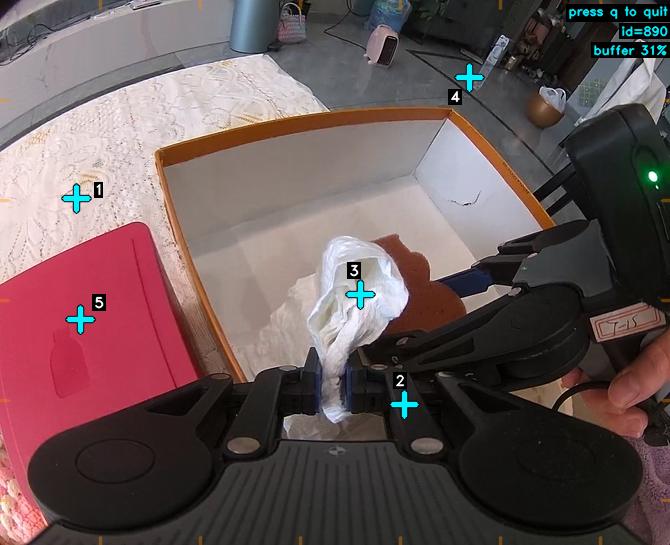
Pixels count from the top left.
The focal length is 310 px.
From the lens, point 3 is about 0.13 metres away.
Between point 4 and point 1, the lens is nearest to point 1.
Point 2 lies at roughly 0.08 metres from the camera.
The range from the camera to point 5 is 0.09 metres.
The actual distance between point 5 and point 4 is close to 2.60 metres.
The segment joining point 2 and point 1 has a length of 0.35 metres.
